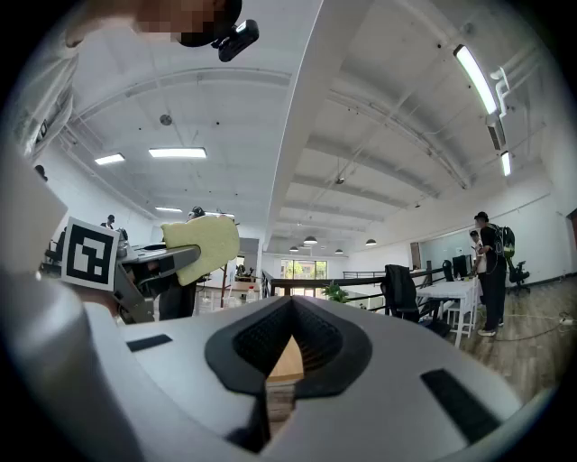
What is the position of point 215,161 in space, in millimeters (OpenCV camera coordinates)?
(-2062, -1832, 3141)

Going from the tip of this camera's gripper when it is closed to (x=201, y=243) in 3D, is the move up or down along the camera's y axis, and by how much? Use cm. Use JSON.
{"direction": "up", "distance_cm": 3.0}

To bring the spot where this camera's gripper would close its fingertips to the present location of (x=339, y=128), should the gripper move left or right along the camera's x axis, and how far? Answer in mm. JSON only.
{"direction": "right", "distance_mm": 915}

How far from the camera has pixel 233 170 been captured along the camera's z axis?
11.771 feet

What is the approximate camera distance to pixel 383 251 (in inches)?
236.42

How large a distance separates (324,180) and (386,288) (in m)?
3.40

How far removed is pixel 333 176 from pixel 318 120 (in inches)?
72.19

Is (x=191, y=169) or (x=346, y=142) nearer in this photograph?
(x=346, y=142)

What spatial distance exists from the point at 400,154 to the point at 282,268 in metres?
6.27

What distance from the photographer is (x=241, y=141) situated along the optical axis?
2598 millimetres

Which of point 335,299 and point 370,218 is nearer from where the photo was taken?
point 335,299

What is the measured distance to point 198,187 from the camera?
4292 millimetres

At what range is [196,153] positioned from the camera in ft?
5.98

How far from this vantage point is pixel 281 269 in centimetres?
654.0

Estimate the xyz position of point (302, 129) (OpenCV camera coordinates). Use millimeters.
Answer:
(80, -791, 936)

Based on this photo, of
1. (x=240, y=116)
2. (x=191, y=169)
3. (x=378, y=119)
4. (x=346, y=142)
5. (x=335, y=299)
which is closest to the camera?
(x=335, y=299)

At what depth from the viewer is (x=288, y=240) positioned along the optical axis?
6.97 metres

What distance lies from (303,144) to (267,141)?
205.0 cm

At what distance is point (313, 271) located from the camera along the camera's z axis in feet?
22.17

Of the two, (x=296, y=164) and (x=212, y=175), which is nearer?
(x=296, y=164)

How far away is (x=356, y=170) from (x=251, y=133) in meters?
2.81

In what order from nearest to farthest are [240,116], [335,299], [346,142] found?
[335,299] < [240,116] < [346,142]

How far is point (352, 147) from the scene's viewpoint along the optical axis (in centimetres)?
260.5

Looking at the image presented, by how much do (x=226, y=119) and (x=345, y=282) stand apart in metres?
3.33

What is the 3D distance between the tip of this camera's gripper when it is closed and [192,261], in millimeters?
166

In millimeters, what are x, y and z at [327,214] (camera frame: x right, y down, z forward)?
(1561, -676, 5880)

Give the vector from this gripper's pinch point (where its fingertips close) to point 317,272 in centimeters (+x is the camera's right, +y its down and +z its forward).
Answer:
(131.5, 216.6, 664.4)
